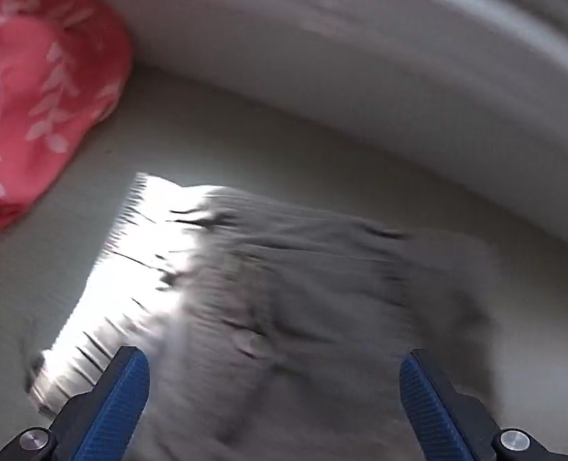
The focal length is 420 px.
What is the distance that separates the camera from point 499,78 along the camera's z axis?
33.9 centimetres

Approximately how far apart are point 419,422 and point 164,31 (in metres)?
0.46

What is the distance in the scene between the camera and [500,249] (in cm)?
42.4

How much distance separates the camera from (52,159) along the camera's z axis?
1.148ft

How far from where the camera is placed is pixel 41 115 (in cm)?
36.0

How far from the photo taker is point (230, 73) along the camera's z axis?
0.45m

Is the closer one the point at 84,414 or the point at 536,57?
the point at 84,414

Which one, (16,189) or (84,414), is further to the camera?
(16,189)

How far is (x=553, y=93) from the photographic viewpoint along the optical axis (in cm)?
32.3

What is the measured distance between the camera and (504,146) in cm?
39.5

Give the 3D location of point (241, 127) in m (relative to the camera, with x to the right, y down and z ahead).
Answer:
(-0.044, -0.108, 0.438)

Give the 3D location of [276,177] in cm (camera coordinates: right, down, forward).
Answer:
(-0.7, -5.1, 40.8)

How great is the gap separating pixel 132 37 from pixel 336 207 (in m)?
0.31

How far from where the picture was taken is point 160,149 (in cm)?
40.0

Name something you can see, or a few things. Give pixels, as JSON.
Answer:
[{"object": "pants", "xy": [288, 342]}]

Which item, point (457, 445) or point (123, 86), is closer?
point (457, 445)

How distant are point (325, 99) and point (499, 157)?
0.20 metres

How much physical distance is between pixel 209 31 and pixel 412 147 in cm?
25.0
